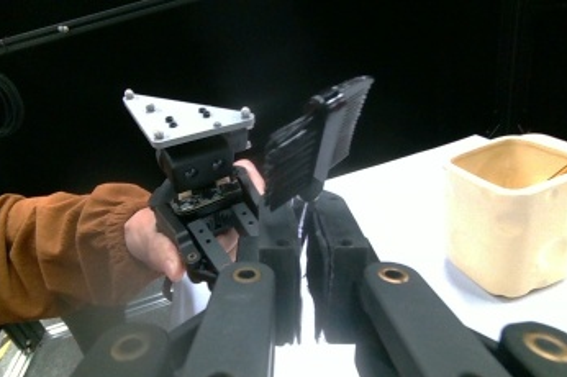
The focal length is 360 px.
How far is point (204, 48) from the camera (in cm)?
83.4
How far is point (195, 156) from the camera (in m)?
0.233
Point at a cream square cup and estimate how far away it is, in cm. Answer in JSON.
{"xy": [517, 210], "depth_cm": 25.5}
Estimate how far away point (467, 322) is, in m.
0.294
